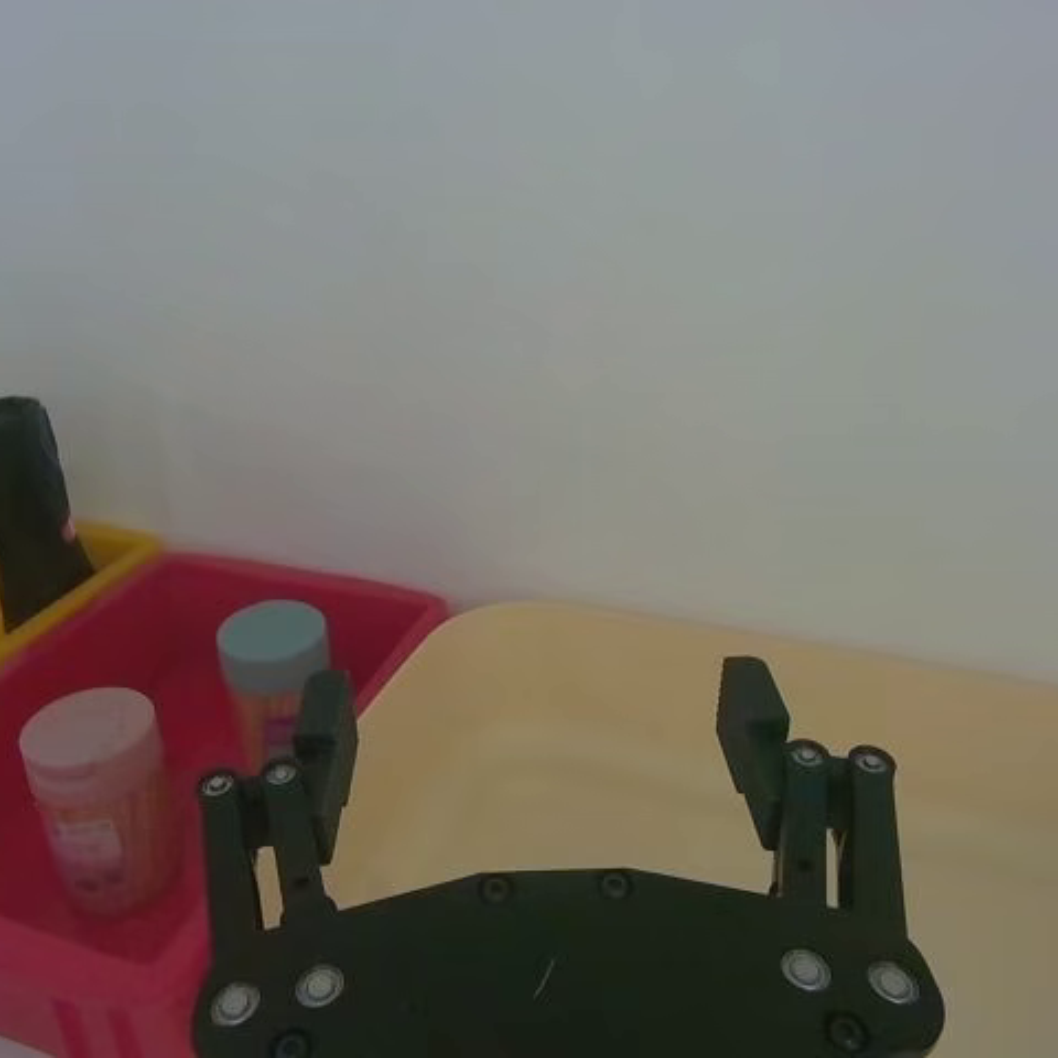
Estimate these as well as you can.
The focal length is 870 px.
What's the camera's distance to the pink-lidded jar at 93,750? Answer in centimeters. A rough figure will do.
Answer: 32 cm
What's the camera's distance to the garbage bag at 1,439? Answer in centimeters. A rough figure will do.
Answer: 42 cm
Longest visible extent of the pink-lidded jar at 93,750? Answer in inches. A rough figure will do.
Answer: 4 in
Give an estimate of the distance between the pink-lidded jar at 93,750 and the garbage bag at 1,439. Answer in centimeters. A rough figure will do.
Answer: 18 cm
